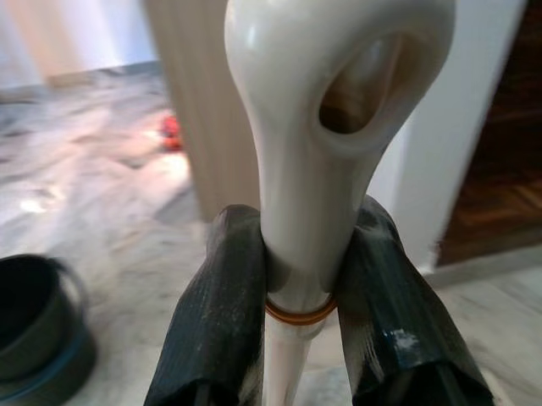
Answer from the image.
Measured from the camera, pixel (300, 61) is 0.073 meters away.
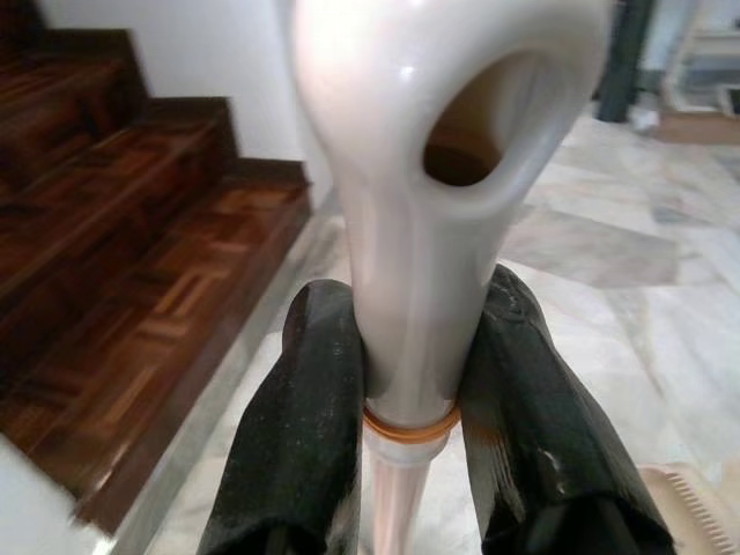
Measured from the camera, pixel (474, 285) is 0.069 meters away.
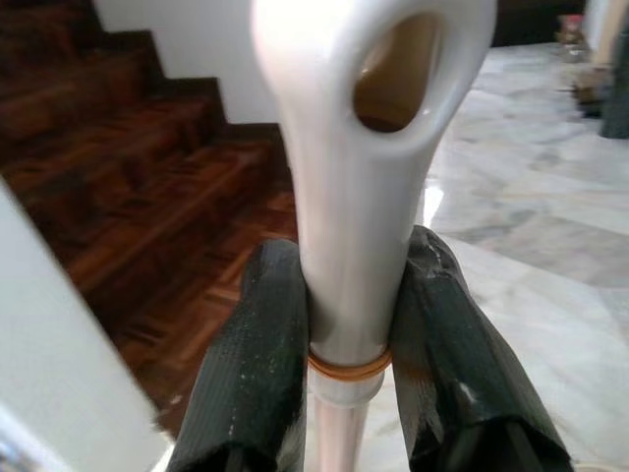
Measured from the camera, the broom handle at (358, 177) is 0.061 meters away.
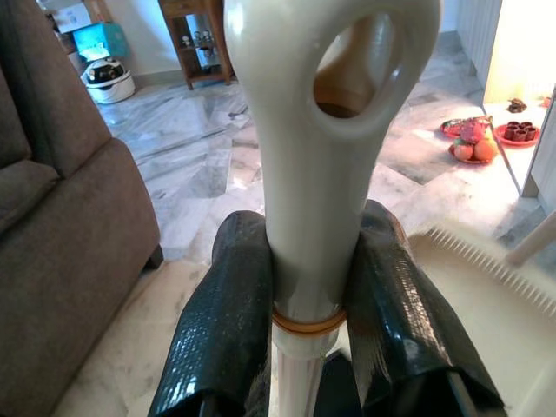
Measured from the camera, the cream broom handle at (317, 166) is 0.063 meters away.
